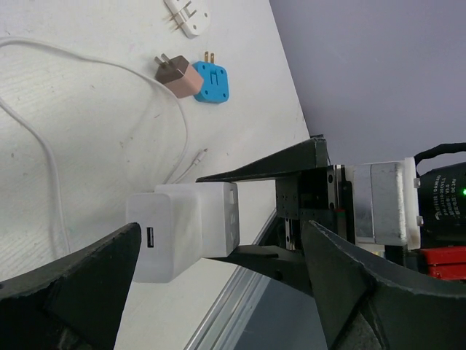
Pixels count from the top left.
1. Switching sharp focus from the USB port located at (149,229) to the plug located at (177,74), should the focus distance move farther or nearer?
farther
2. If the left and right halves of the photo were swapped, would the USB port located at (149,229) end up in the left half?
no
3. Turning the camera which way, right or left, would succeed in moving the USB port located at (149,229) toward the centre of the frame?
left
